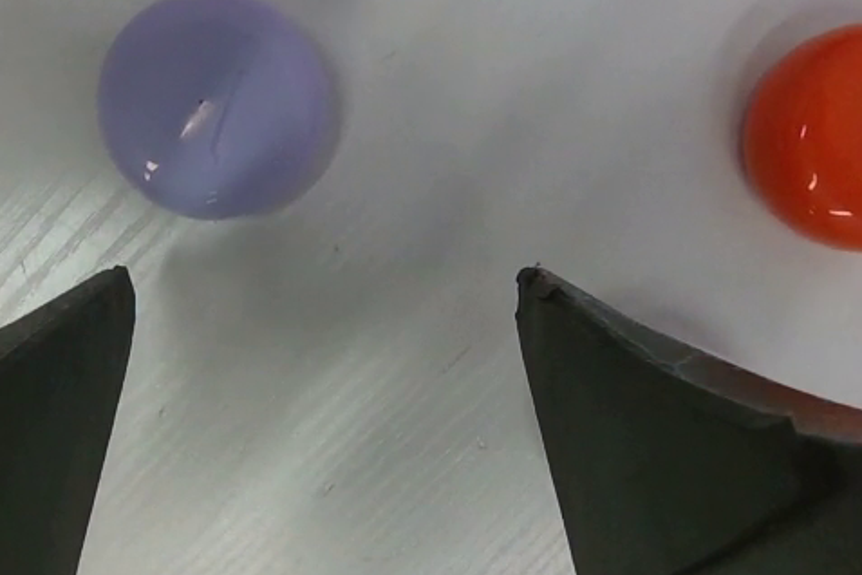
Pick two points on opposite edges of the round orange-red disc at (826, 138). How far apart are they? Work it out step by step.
True size ≈ 4.4 cm
Edge pixels: (826, 35), (826, 243)
Size in pixels = 243 − 35 = 208 px
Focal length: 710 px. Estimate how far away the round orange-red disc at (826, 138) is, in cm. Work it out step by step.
Distance from the camera = focal length × true size / size in pixels = 710 × 4.4 / 208 = 15.0 cm
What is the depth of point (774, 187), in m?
0.15
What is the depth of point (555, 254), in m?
0.16
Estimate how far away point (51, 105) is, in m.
0.16
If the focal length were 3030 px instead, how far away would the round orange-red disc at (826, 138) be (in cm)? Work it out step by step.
Distance from the camera = focal length × true size / size in pixels = 3030 × 4.4 / 208 = 64.1 cm
